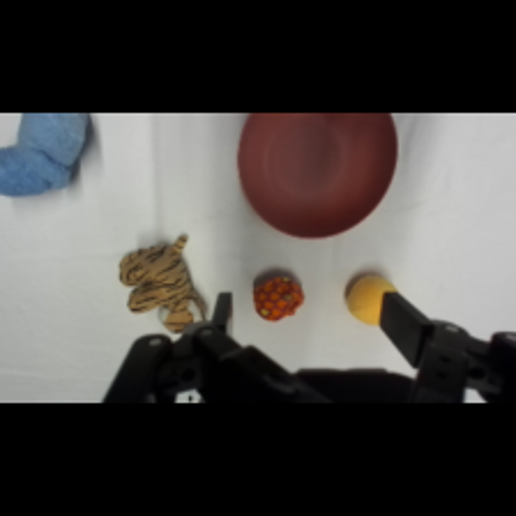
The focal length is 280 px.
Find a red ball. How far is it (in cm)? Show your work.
Position in the image: (277, 296)
Opposite edges: (257, 310), (300, 288)
Apparent span = √((300 - 257)² + (310 - 288)²) = 48 px
Physical span ≈ 6.6 cm
Depth = focal length · physical span / apparent span = 280 · 6.6 / 48 = 38.5 cm
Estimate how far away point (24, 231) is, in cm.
39.9
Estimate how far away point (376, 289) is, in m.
0.373
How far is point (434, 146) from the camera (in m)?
0.359
